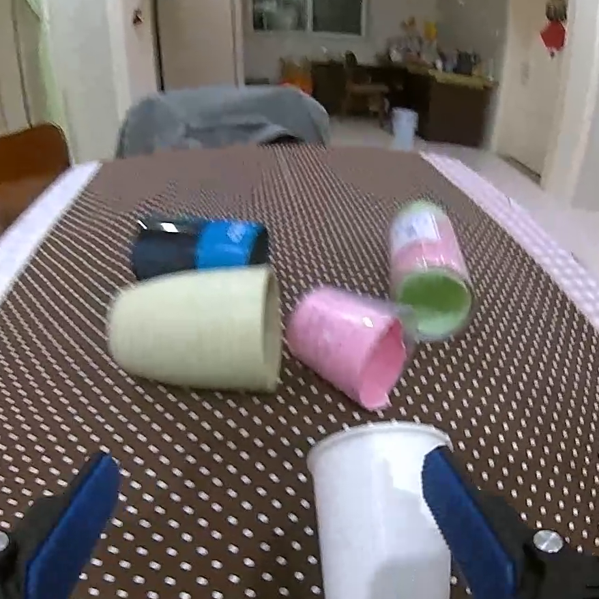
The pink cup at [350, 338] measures 0.059 m across.
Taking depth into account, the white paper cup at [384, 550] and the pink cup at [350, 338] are 0.129 m apart.
